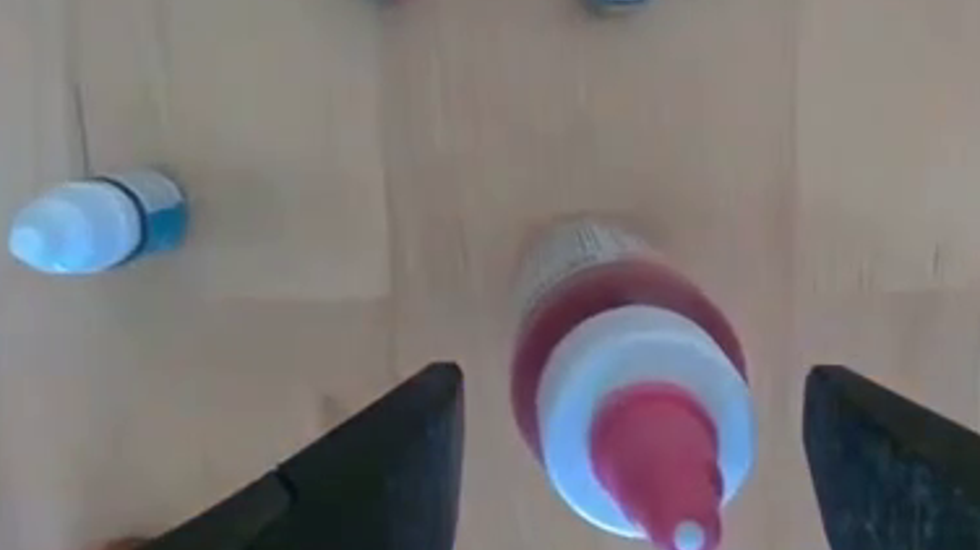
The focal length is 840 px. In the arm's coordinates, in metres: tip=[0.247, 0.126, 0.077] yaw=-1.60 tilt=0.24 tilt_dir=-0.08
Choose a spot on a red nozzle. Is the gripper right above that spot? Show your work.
Red nozzle: at (660, 454)
Going straight down, the gripper lands at: (628, 400)
Offset right in the image ≈ 0.001 m
Offset up in the image ≈ -0.001 m
Image right, in the arm's axes = (cos(yaw), sin(yaw)) = (cos(-1.60), sin(-1.60)) = (-0.029, -1.000)
Image up, in the arm's axes = (-sin(yaw), cos(yaw)) = (1.000, -0.029)
Move = offset right × image right + offset up × image up = 0.001 × (-0.029, -1.000) + (-0.001) × (1.000, -0.029) = (-0.001, -0.001) m
Target = tip + move = (0.247, 0.126) + (-0.001, -0.001) = (0.246, 0.125) m
Length of the move = √((-0.001)² + (-0.001)²) = 0.001 m
Lined up (within 0.02 m)? 0.001 < 0.02, so yes
